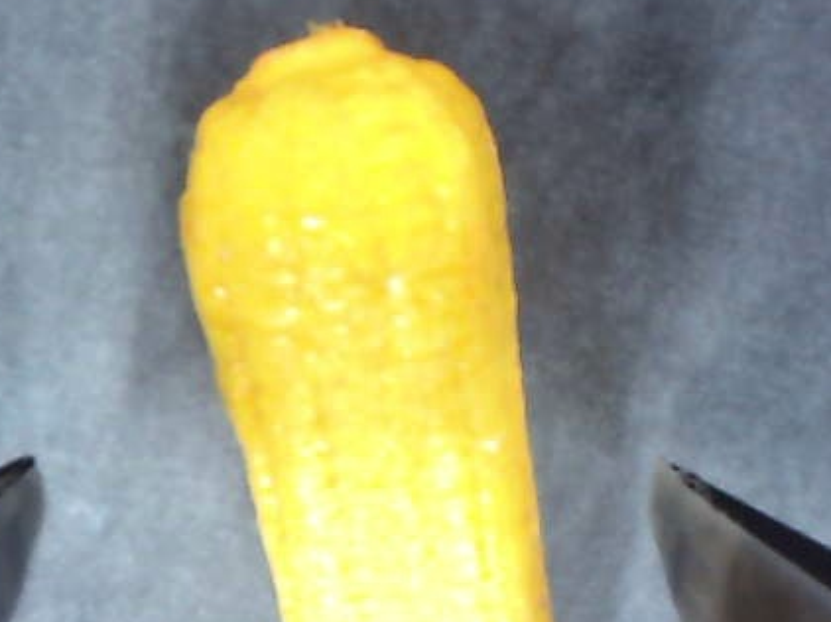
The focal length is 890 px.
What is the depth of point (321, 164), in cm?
10.1
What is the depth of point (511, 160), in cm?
13.9
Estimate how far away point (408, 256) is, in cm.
10.2
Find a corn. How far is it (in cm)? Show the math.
Location: (379, 434)
Opposite edges: (235, 430), (522, 396)
Size in pixels = sqrt((522 - 235)^2 + (430 - 396)^2) = 289 px
True size: about 3.8 cm
Distance = focal length * true size / size in pixels = 890 * 3.8 / 289 = 11.7 cm
